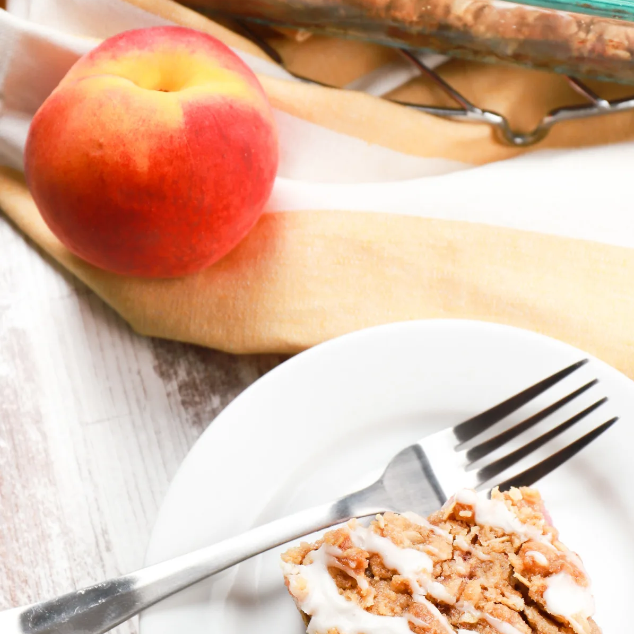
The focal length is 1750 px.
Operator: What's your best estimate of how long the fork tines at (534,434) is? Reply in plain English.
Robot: Maybe 4.5 centimetres.
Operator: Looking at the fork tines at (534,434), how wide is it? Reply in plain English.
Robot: I'd put it at 2.5 centimetres.
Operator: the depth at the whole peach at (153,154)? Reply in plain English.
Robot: 50.3 centimetres or so.
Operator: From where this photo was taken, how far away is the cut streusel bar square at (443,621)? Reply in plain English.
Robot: 47.5 centimetres from the camera.
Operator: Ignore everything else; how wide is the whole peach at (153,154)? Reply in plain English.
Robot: Probably around 7.4 centimetres.
